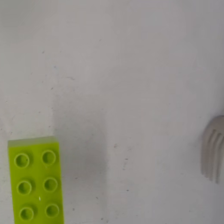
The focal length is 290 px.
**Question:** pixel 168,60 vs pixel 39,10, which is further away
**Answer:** Pixel 168,60

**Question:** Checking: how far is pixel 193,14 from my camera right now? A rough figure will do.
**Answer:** ~278 mm

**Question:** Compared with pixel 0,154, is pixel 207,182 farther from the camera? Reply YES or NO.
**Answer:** YES

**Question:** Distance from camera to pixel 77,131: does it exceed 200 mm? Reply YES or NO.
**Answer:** YES

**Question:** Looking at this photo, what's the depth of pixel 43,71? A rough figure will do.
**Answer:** ~240 mm

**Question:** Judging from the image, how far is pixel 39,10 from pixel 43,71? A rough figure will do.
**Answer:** ~46 mm

